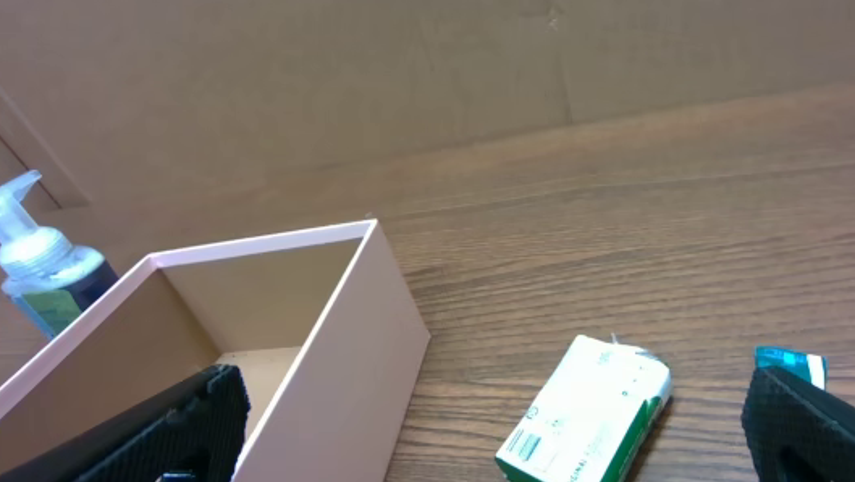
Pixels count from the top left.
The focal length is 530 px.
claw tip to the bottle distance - 448 millimeters
